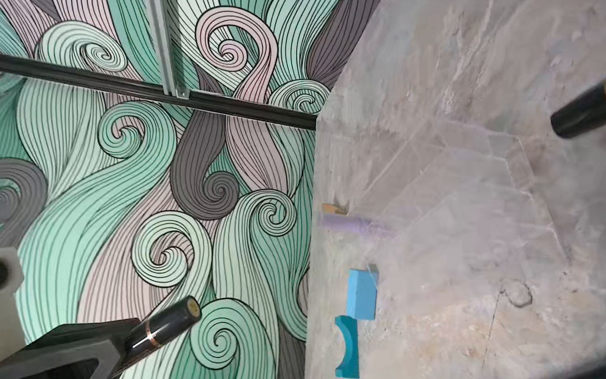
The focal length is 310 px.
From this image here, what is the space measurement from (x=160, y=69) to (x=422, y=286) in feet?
2.214

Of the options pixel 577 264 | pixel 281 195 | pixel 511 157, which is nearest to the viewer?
pixel 577 264

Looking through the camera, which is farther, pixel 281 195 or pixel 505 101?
pixel 281 195

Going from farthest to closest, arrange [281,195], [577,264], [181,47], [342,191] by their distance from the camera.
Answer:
[281,195] → [181,47] → [342,191] → [577,264]

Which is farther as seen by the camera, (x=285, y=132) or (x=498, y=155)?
(x=285, y=132)

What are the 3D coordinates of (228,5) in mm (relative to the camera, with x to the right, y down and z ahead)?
(-140, -309, 567)

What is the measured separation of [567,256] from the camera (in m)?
0.195

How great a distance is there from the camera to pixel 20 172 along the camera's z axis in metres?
0.585

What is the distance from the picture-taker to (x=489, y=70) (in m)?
0.271

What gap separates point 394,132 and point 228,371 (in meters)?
0.528

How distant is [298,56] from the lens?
68.0 centimetres

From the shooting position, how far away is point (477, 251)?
10.01 inches

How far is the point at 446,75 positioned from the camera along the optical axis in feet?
1.045

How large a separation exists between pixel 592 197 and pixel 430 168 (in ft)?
0.453

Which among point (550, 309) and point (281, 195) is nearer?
point (550, 309)

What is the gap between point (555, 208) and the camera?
20.6cm

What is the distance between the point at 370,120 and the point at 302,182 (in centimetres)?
33.0

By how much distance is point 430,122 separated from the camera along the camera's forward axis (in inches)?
13.03

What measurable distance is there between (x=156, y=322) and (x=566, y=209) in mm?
258

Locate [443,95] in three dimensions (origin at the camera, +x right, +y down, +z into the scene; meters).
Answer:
(0.130, -0.082, 0.318)

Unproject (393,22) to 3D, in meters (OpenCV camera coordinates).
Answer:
(0.113, -0.200, 0.431)

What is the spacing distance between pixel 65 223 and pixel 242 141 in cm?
42.5

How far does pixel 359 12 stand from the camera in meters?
0.575
